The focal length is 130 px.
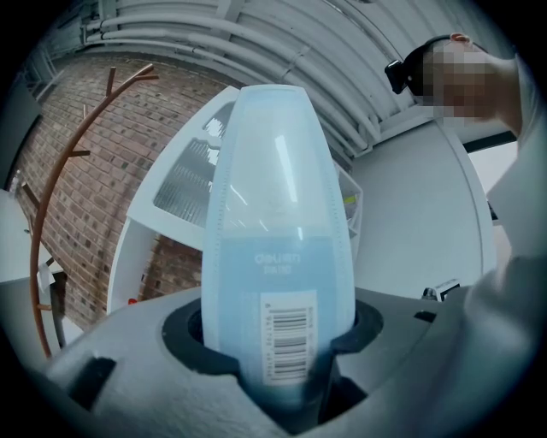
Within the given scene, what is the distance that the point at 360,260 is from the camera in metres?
0.92

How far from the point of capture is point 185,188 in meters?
0.32

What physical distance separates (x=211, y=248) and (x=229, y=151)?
65 millimetres

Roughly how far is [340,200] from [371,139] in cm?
158.1

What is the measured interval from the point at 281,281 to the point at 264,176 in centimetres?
6.1

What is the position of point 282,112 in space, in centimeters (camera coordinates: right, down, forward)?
(0.7, -9.2, 9.4)

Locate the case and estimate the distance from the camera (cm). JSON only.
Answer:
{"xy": [278, 239], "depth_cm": 6.7}

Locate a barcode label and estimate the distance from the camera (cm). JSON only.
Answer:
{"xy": [286, 334], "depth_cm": 5.2}

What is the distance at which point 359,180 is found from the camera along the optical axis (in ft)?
4.08

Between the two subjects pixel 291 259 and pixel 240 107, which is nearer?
pixel 291 259

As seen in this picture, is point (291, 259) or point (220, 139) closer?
point (291, 259)

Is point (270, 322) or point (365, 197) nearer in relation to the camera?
point (270, 322)

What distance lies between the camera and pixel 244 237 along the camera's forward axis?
6.7 cm

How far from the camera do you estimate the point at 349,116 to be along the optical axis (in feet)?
3.09

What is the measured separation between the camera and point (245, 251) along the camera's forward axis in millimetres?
65

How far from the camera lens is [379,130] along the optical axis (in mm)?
931

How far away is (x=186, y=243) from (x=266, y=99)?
359 mm

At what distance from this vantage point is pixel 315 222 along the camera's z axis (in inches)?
2.75

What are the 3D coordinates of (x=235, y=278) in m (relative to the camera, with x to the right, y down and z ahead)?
(-0.020, 0.031, 0.060)
